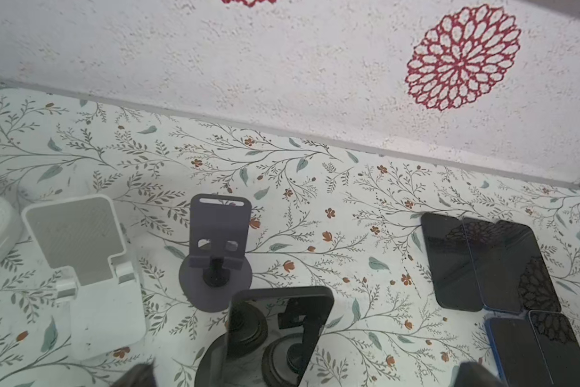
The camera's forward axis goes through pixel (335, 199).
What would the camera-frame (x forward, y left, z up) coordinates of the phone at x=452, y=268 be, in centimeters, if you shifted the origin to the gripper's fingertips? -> [37.1, -20.2, -4.4]
